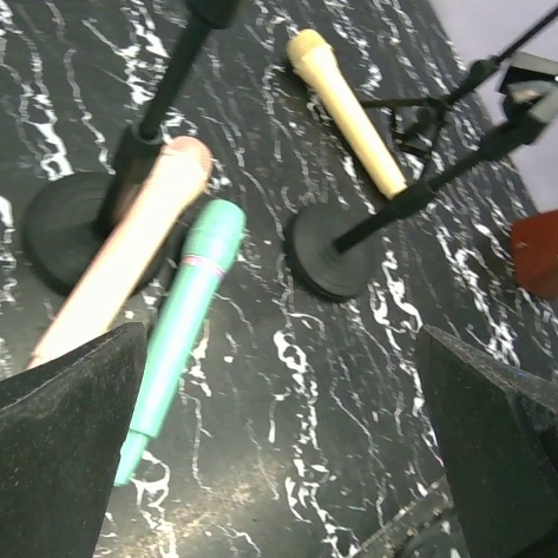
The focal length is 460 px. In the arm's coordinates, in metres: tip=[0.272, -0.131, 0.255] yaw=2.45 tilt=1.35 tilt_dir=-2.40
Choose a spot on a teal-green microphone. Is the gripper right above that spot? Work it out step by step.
Teal-green microphone: at (212, 244)
Going straight down, the gripper lands at: (115, 421)
Error right in the picture ≈ 0.047 m
Error up in the picture ≈ 0.139 m
Picture right, in the arm's axes = (cos(yaw), sin(yaw)) = (cos(2.45), sin(2.45)) = (-0.770, 0.638)
Picture up, in the arm's axes = (-sin(yaw), cos(yaw)) = (-0.638, -0.770)
Move = error right * picture right + error up * picture up = 0.047 * (-0.770, 0.638) + 0.139 * (-0.638, -0.770) = (-0.125, -0.077) m
Target = tip + move = (0.272, -0.131) + (-0.125, -0.077) = (0.147, -0.208) m
Length of the move = sqrt((-0.125)^2 + (-0.077)^2) = 0.147 m
Lined up (within 0.02 m)? 0.147 >= 0.02, so no
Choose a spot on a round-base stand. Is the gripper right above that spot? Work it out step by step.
Round-base stand: at (63, 242)
Going straight down, the gripper lands at: (115, 421)
Error right in the picture ≈ -0.061 m
Error up in the picture ≈ 0.122 m
Picture right, in the arm's axes = (cos(yaw), sin(yaw)) = (cos(2.45), sin(2.45)) = (-0.770, 0.638)
Picture up, in the arm's axes = (-sin(yaw), cos(yaw)) = (-0.638, -0.770)
Move = error right * picture right + error up * picture up = -0.061 * (-0.770, 0.638) + 0.122 * (-0.638, -0.770) = (-0.031, -0.133) m
Target = tip + move = (0.272, -0.131) + (-0.031, -0.133) = (0.241, -0.264) m
Length of the move = sqrt((-0.031)^2 + (-0.133)^2) = 0.137 m
Lined up (within 0.02 m)? 0.137 >= 0.02, so no
